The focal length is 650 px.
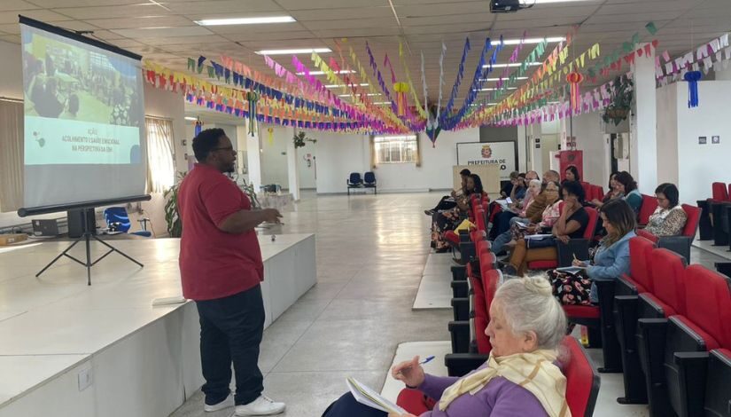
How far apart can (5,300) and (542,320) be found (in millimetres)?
3889

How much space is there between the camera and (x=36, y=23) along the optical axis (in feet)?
14.1

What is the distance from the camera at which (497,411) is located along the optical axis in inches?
70.5

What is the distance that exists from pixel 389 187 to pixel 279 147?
686 cm

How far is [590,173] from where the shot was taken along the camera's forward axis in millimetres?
19641

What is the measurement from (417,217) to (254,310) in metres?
12.3

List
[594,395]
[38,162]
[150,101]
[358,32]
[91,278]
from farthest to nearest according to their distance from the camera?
[150,101] → [358,32] → [91,278] → [38,162] → [594,395]

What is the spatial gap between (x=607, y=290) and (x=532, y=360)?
7.41ft

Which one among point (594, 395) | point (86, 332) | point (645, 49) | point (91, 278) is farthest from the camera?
point (645, 49)

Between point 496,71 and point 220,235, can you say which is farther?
point 496,71

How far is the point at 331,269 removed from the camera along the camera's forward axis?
8.48 metres

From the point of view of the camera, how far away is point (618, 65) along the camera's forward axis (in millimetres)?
11938

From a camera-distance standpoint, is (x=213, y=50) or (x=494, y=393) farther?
(x=213, y=50)

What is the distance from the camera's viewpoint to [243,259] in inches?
136

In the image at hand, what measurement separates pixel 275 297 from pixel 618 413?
315cm

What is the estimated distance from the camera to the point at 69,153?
4547mm

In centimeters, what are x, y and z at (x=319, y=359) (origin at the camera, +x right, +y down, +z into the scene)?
(-33, 107, 460)

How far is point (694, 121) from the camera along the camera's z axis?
11.0 m

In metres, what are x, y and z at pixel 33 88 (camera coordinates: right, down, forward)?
(-2.15, -0.78, 4.19)

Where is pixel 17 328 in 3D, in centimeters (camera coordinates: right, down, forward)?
(-191, 66, 354)

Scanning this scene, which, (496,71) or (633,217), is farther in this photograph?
(496,71)

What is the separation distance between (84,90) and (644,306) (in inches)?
157

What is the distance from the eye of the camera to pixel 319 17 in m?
7.91
